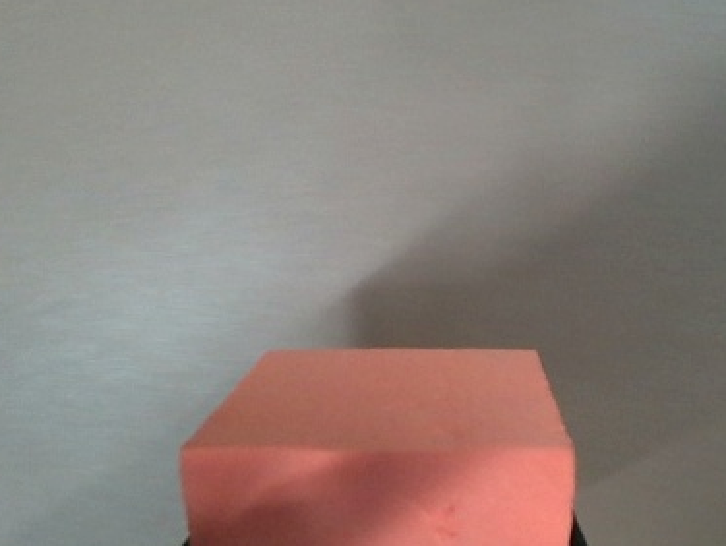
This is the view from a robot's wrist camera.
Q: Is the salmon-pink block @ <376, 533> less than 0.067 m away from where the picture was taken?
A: no
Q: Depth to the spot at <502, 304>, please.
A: about 0.202 m
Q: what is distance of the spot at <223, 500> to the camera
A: about 0.124 m
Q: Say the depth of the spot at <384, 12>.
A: about 0.192 m
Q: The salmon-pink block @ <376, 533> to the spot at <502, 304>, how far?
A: about 0.093 m
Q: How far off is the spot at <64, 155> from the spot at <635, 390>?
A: about 0.168 m
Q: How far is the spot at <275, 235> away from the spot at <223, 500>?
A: about 0.095 m
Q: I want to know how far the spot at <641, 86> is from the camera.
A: about 0.186 m
